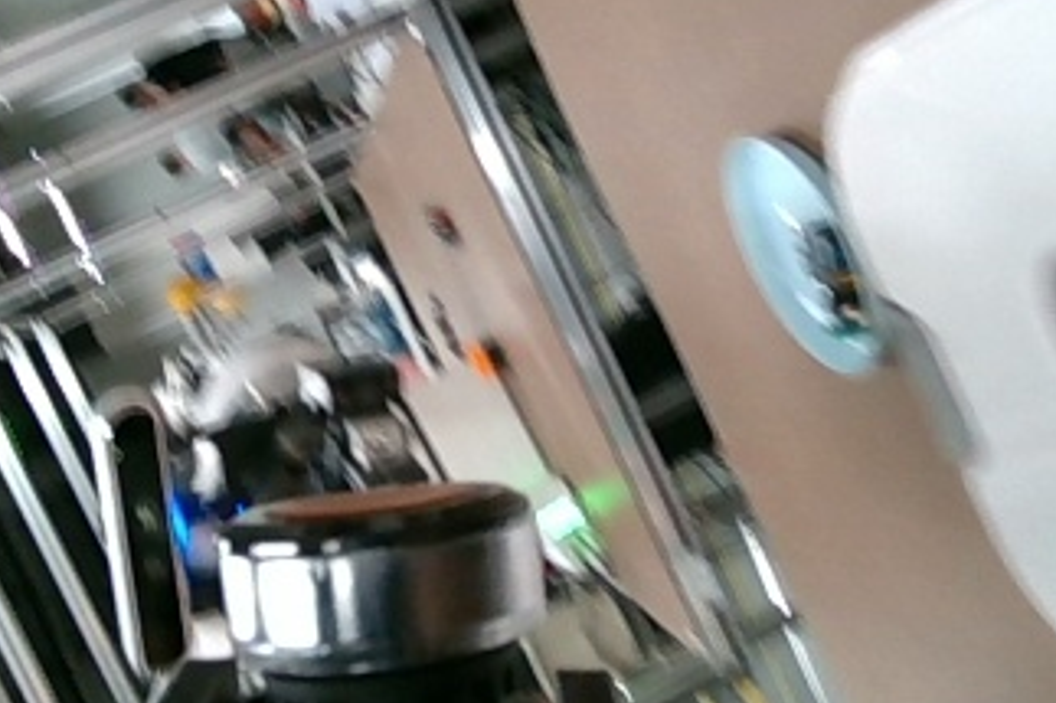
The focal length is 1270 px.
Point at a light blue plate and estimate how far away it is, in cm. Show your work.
Position in the image: (783, 204)
Endpoints: (758, 139), (838, 371)
Apparent size = sqrt((838 - 758)^2 + (371 - 139)^2) = 245 px
Real size ≈ 18.0 cm
Distance from the camera = focal length * real size / apparent size = 1270 * 18.0 / 245 = 93.3 cm
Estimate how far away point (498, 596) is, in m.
0.141
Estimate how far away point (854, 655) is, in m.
1.305
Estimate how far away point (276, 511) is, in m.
0.148
